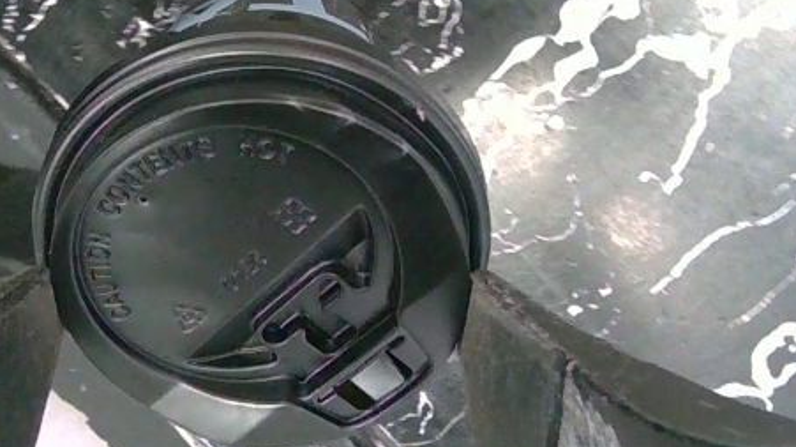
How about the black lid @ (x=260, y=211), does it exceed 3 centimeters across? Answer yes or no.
Yes.
